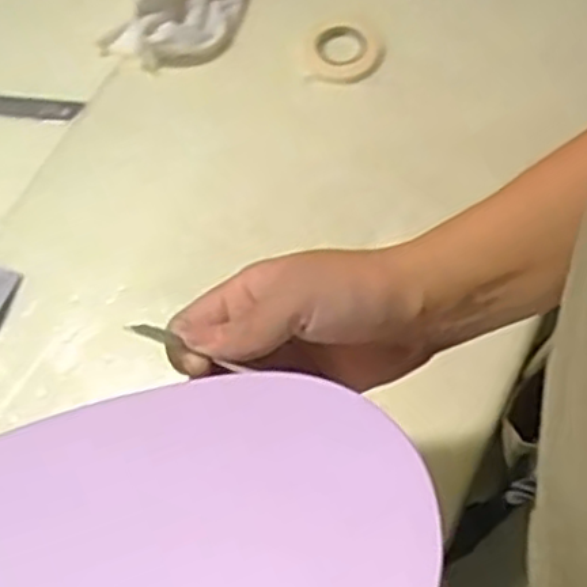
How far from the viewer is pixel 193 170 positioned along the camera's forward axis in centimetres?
59.5

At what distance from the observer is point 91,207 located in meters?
0.589

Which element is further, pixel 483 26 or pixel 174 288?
pixel 483 26

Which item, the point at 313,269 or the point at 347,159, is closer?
the point at 313,269

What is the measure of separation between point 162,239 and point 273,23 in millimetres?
181

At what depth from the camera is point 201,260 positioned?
22.27 inches

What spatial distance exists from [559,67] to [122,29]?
30.3 centimetres

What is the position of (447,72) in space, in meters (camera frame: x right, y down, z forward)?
(0.105, -0.150, 0.606)

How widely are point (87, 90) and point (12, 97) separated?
51mm

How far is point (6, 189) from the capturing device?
59.8cm

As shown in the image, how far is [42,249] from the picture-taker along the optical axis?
22.50 inches

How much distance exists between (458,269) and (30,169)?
340 mm

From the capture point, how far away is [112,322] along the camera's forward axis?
21.82 inches

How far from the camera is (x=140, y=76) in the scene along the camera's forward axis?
628mm

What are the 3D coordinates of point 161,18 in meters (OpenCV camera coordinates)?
(-0.088, -0.184, 0.611)

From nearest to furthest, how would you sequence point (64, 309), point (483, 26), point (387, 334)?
point (387, 334)
point (64, 309)
point (483, 26)

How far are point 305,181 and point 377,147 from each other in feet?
0.175

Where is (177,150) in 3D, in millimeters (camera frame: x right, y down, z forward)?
(-76, -95, 602)

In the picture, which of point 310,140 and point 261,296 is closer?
point 261,296

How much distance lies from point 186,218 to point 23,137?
127 millimetres

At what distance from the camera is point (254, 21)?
0.638 metres

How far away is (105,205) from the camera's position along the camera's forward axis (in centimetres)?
58.9

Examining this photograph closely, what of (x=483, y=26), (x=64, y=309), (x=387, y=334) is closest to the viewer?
(x=387, y=334)
